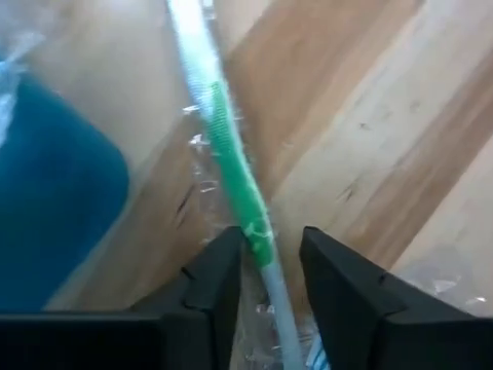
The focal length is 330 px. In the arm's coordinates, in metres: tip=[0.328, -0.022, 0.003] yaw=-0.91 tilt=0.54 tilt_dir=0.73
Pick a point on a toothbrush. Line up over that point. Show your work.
Toothbrush: at (197, 46)
Spot straight below the gripper: (270, 246)
Offset right in the picture: about -0.023 m
Offset up in the picture: about 0.062 m
Picture right, in the arm's axes = (cos(yaw), sin(yaw)) = (cos(-0.91), sin(-0.91)) = (0.614, -0.790)
Picture up, in the arm's axes = (-sin(yaw), cos(yaw)) = (0.790, 0.614)
Move = offset right * picture right + offset up * picture up = -0.023 * (0.614, -0.790) + 0.062 * (0.790, 0.614) = (0.035, 0.056) m
Goal = tip + move = (0.328, -0.022) + (0.035, 0.056) = (0.363, 0.034) m
Length of the move = sqrt(0.035^2 + 0.056^2) = 0.066 m
Lined up already (within 0.02 m)? 0.066 >= 0.02, so no
